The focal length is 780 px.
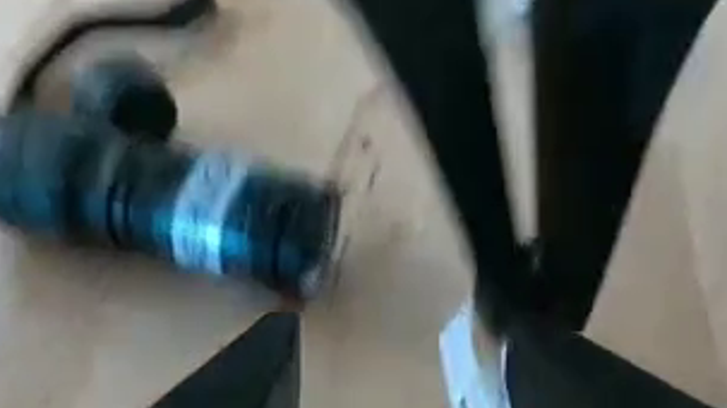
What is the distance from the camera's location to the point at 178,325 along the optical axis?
183 millimetres

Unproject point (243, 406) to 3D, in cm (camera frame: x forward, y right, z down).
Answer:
(7.5, -1.2, 2.0)

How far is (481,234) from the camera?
0.121m

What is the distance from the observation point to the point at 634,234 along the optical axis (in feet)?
0.648

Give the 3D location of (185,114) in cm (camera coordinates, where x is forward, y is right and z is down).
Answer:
(25.0, -5.8, -2.9)

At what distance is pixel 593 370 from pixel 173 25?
235mm

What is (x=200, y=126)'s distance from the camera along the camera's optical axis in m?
0.244

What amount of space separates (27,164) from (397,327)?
0.097 meters

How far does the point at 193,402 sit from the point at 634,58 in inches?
2.94

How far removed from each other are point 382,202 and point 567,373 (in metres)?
0.129

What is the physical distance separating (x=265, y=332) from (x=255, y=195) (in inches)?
3.21

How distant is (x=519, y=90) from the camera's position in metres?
0.246

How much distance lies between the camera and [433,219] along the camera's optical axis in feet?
0.675

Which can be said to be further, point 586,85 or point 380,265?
point 380,265

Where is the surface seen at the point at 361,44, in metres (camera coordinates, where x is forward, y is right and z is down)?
(0.276, -0.001, -0.056)

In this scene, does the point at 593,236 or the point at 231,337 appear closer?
the point at 593,236

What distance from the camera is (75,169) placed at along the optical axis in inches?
7.22

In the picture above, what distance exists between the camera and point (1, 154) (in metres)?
0.187

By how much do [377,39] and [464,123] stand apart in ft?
0.059

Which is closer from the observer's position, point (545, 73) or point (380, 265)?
point (545, 73)

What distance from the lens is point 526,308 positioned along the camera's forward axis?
0.128 meters
